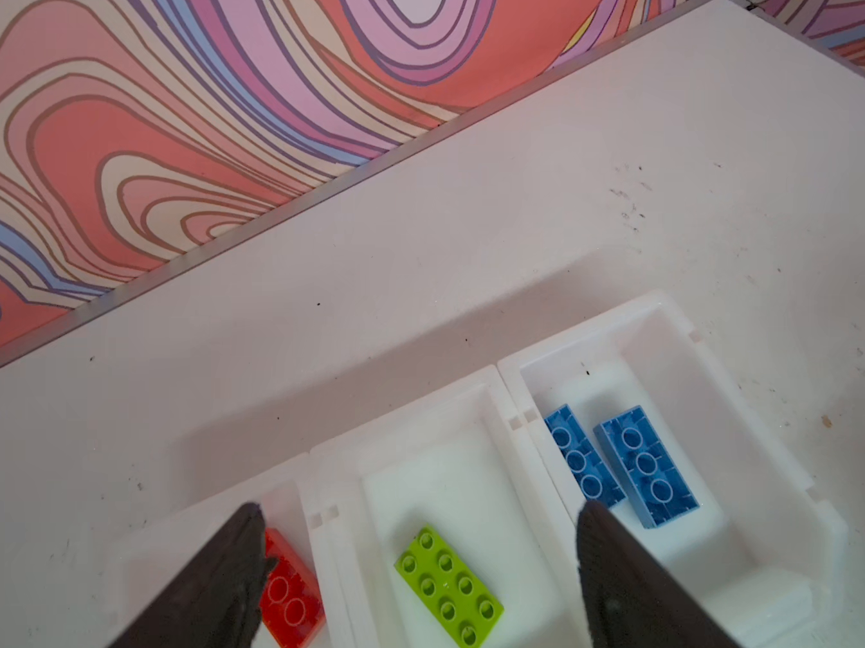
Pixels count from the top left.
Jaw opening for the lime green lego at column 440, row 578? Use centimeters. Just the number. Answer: 3.3
